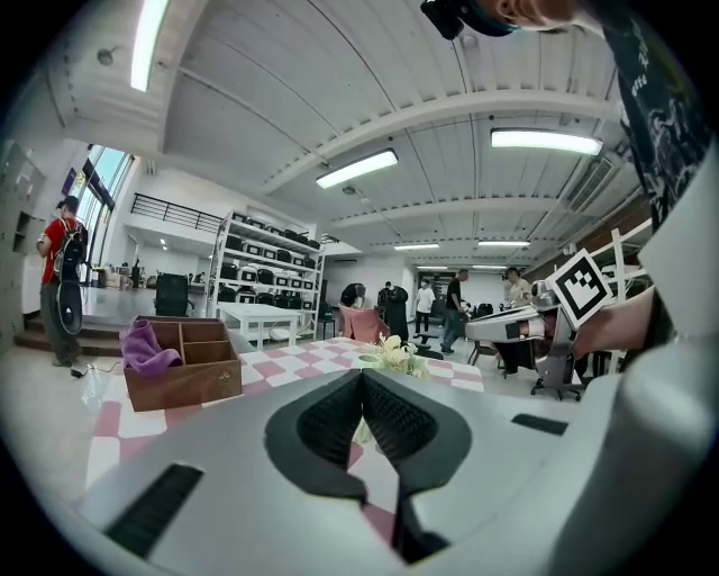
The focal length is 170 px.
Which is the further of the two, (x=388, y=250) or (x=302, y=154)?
(x=388, y=250)

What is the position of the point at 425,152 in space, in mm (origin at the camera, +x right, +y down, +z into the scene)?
(845, -1724, 1758)

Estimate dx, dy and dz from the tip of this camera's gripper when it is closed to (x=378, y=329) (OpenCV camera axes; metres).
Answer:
(0.221, 0.462, 1.916)

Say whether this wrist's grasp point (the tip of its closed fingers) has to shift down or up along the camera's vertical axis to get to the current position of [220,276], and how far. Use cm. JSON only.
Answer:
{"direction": "up", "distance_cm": 20.0}

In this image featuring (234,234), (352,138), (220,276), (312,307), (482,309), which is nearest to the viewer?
(352,138)

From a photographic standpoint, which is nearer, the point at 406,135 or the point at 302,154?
the point at 406,135

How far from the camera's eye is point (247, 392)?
0.845 ft

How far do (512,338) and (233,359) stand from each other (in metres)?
0.45

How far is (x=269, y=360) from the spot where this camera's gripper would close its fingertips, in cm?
42.8

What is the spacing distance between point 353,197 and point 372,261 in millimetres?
2273

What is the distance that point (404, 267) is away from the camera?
184.02 inches

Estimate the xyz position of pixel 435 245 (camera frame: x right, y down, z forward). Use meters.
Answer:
(1.955, -1.057, 4.081)

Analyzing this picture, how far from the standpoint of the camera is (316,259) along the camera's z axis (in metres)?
3.68

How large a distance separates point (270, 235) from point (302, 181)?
1.11 meters

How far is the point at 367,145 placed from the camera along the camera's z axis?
1.78 m

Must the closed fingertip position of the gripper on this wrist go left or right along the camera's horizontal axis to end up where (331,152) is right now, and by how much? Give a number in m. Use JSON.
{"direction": "left", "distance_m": 0.340}

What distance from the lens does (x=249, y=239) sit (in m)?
2.74

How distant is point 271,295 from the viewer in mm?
2664

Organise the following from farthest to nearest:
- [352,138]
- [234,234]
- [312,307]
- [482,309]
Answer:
1. [482,309]
2. [312,307]
3. [234,234]
4. [352,138]

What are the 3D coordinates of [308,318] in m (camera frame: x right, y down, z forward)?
(-1.116, 0.705, 3.605)

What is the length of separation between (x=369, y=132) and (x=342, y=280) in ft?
14.17

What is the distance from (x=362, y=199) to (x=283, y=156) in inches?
55.81

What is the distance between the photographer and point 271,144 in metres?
1.75

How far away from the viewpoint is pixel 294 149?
1867 millimetres

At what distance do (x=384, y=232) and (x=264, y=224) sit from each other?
120.90 inches

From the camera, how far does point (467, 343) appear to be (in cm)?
397.2

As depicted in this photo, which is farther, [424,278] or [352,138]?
[424,278]
